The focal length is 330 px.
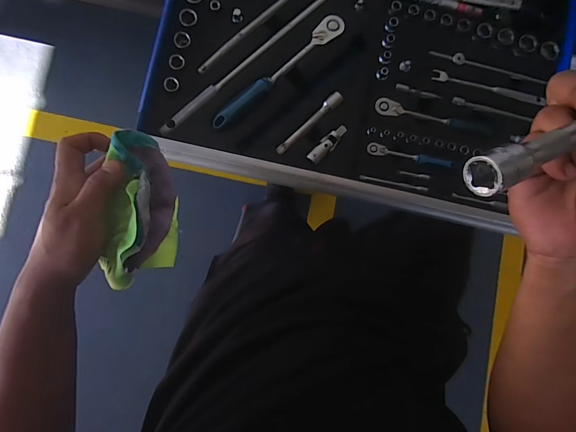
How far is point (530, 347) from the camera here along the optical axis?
286 mm

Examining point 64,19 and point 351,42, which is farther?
point 64,19

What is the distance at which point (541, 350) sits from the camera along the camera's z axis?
280mm

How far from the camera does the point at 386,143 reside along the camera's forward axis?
475 mm

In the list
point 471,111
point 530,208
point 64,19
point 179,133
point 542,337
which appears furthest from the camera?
point 64,19

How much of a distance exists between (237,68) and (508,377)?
478 millimetres

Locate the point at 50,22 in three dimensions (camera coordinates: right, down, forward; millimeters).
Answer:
(-908, -739, 1269)

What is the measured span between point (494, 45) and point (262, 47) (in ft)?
1.150

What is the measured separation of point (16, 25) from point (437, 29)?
57.93 inches

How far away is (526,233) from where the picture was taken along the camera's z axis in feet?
0.852

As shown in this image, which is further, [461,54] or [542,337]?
[461,54]

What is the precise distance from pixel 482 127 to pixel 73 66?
1.496 metres

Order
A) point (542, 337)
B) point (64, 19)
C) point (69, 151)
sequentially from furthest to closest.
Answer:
point (64, 19), point (69, 151), point (542, 337)

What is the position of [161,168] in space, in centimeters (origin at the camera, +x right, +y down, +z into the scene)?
(-13.0, -4.9, 34.2)

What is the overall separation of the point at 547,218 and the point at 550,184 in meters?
0.025

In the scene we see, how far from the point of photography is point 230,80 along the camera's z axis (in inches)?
18.49

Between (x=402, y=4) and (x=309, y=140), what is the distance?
242 mm

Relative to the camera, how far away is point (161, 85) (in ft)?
1.410

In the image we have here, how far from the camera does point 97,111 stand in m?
1.415

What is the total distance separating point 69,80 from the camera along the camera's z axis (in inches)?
52.17

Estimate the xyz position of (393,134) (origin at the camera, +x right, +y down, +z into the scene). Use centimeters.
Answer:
(15.2, -11.7, 47.7)

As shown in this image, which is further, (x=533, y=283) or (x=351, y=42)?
(x=351, y=42)

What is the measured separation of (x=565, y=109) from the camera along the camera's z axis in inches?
8.90
